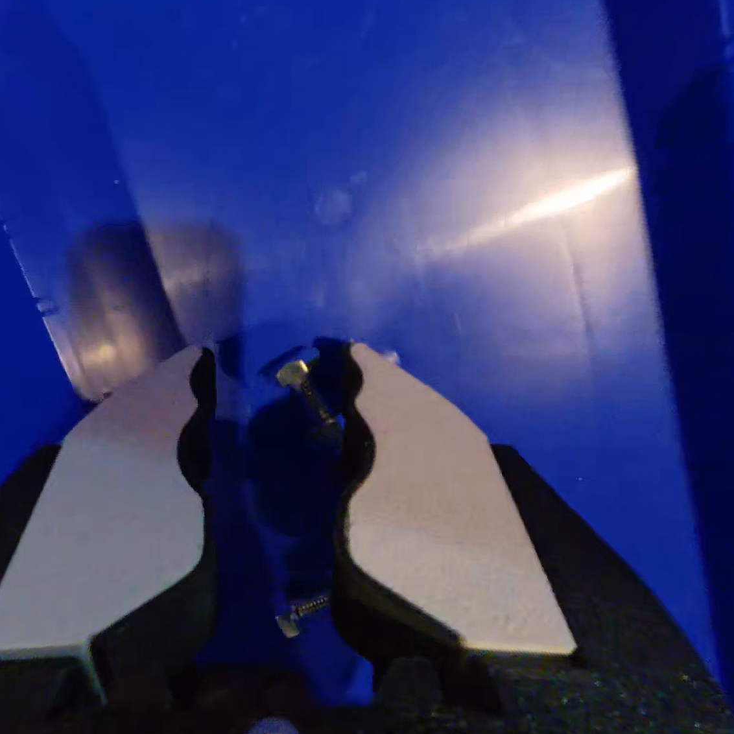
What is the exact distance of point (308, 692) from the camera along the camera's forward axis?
6.80 inches

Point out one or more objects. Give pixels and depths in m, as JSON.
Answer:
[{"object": "blue plastic bin", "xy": [331, 45], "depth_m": 0.134}, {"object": "small silver bolt", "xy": [307, 392], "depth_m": 0.141}]

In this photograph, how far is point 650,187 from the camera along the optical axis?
5.64 inches

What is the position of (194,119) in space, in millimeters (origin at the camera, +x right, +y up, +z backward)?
(-46, 64, -136)

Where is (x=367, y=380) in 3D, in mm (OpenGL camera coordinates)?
(-1, -4, -115)

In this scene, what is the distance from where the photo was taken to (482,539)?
0.263 feet

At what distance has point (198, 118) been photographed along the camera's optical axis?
136 millimetres

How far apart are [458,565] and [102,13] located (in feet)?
0.50

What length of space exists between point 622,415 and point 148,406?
125 millimetres

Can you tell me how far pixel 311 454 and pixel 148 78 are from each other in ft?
0.36

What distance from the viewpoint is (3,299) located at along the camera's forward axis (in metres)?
0.13

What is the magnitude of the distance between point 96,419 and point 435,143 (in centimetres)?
10.5

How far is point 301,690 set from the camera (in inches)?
6.78

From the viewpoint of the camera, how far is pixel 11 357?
12.8 cm

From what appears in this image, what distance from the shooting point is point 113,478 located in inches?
3.14
